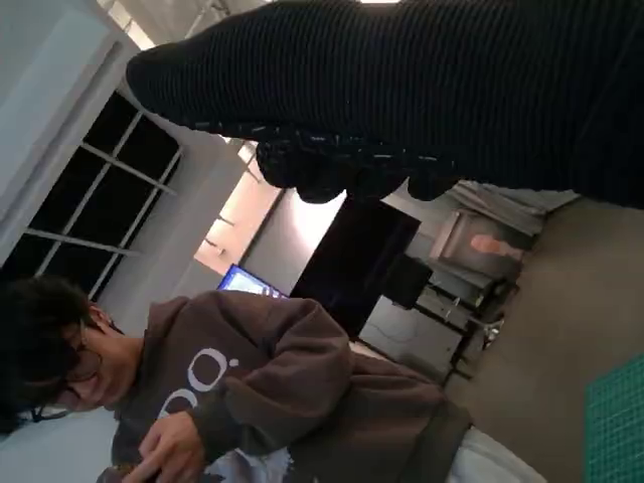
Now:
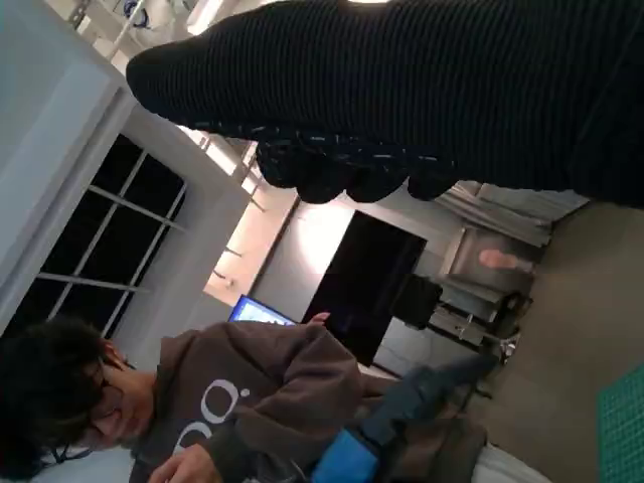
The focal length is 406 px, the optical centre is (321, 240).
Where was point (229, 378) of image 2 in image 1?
[218, 348]
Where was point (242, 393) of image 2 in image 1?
[230, 363]
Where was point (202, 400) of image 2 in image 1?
[189, 368]
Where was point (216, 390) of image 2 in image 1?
[205, 359]
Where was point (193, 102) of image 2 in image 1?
on the gripper
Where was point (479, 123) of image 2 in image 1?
on the gripper
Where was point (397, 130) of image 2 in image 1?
on the gripper
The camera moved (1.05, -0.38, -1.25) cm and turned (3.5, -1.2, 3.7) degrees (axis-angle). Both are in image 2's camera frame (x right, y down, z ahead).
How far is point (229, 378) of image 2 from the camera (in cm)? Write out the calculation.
Same point in image 1: (218, 348)
Lens distortion: small
Without the rotation = (218, 348) rotated by (-3.5, 1.2, -3.7) degrees = (233, 381)
Disparity in x = 233 - 229 = 4 px, too small to triangulate
Depth: about 69.0 cm
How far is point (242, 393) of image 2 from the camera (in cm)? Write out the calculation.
Same point in image 1: (230, 363)
Lens distortion: small
Without the rotation = (230, 363) rotated by (-3.5, 1.2, -3.7) degrees = (246, 396)
Disparity in x = 246 - 242 = 4 px, too small to triangulate
Depth: about 67.4 cm
